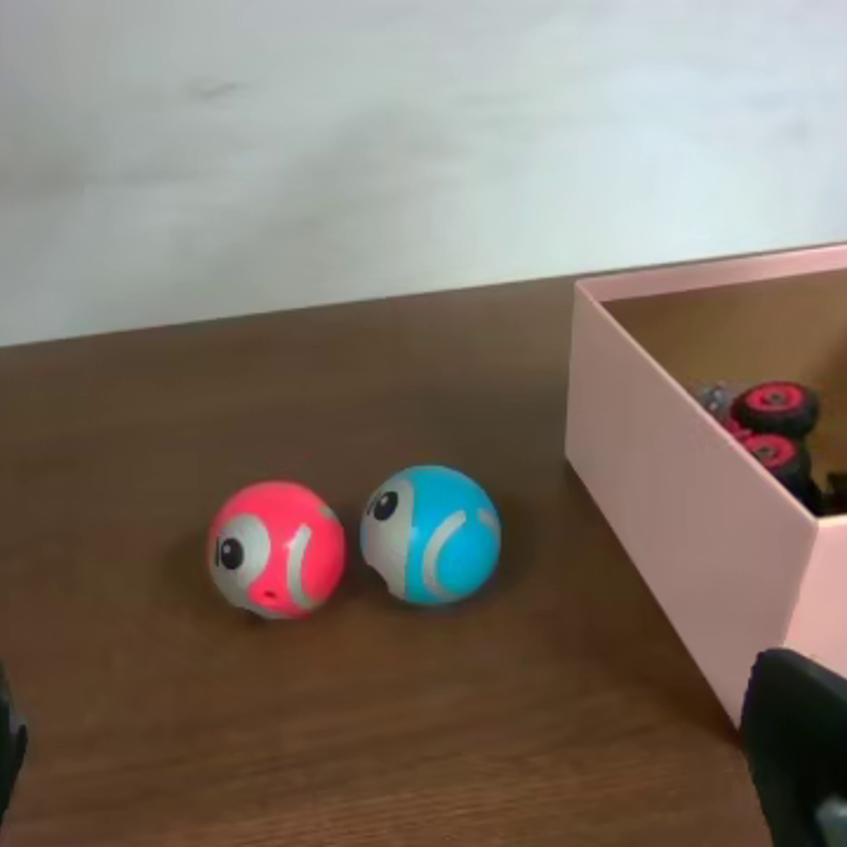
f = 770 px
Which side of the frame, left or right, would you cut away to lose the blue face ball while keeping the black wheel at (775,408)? left
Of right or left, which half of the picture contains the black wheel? right
